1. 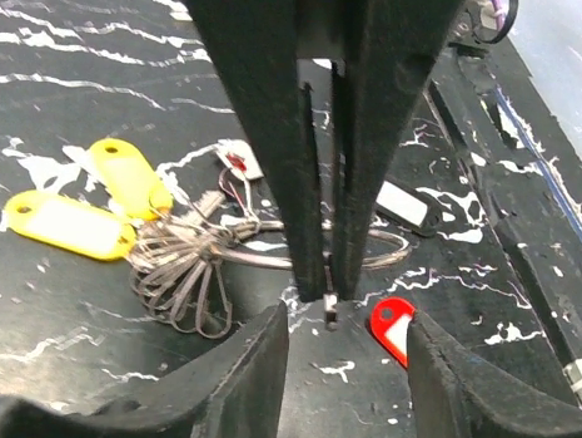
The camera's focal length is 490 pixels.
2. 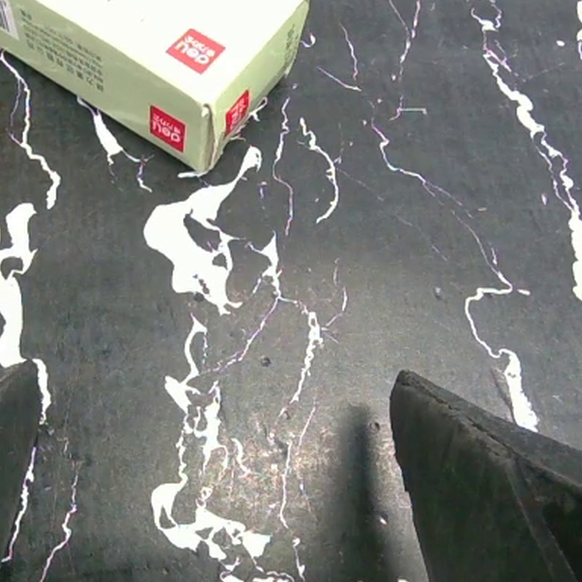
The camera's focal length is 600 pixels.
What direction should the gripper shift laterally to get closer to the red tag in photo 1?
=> Right
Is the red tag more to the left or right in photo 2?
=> Left
